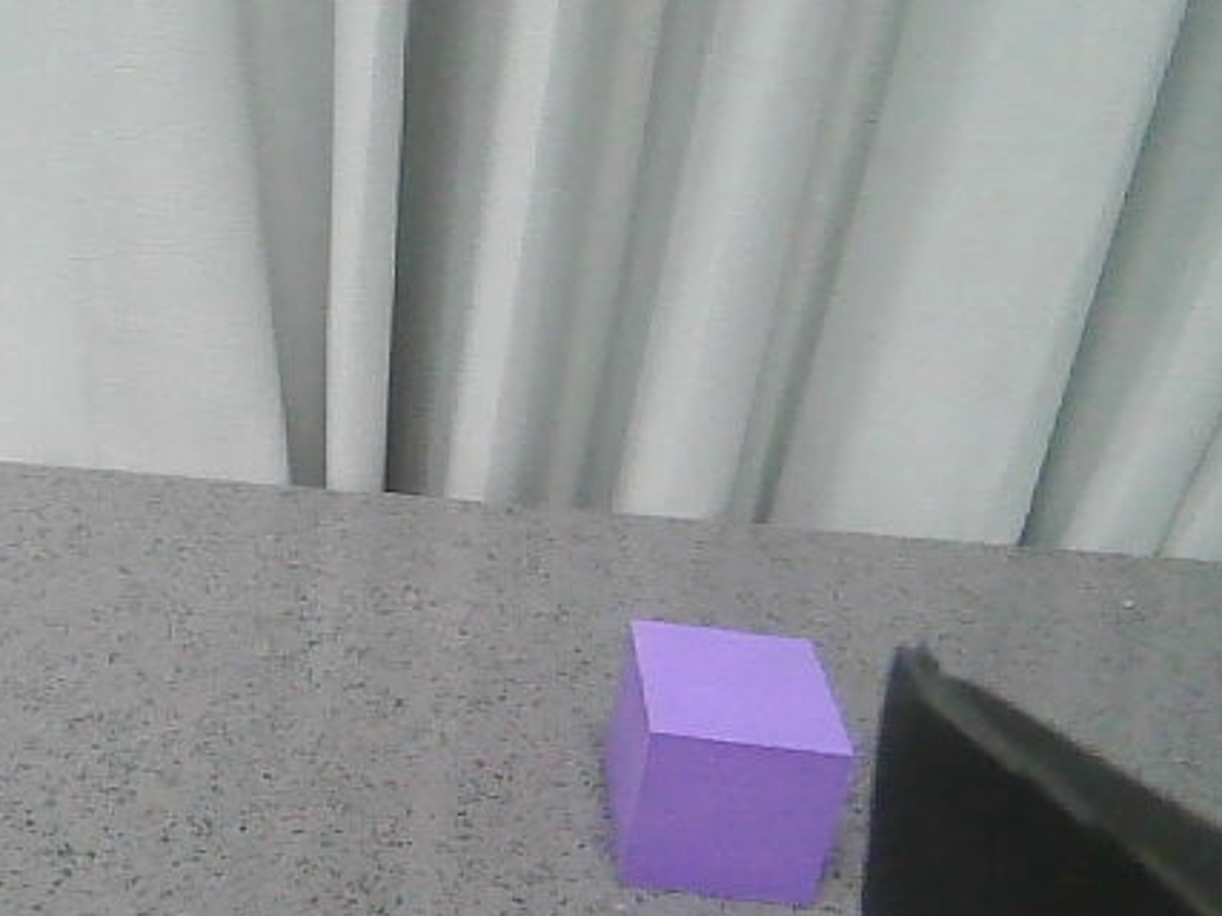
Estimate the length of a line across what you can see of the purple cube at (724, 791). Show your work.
Actual size ≈ 8.3 cm
Edges: (711, 895), (745, 634)
Apparent size = √((745 - 711)² + (895 - 634)²) = 263 px
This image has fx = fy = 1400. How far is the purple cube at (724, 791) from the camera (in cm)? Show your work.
Depth = focal length × actual size / apparent size = 1400 × 8.3 / 263 = 44.2 cm
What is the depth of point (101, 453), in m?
0.653
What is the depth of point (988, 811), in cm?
8.8
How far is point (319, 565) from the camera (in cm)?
59.6
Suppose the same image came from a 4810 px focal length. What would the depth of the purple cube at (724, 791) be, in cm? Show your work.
Depth = focal length × actual size / apparent size = 4810 × 8.3 / 263 = 151.8 cm
